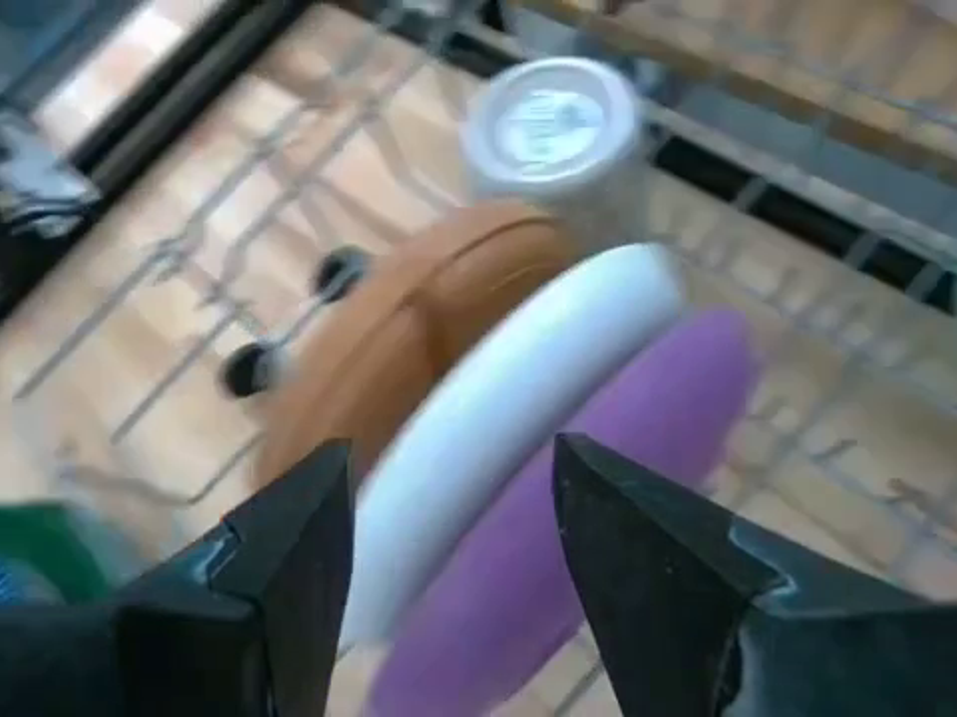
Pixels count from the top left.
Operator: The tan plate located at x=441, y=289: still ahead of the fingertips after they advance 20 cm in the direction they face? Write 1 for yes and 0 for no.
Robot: 0
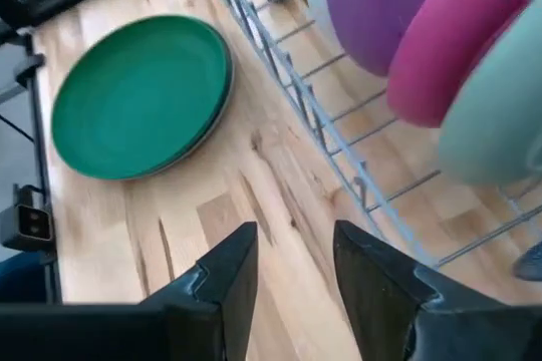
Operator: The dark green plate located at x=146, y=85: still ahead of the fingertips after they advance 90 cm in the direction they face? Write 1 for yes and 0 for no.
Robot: 0
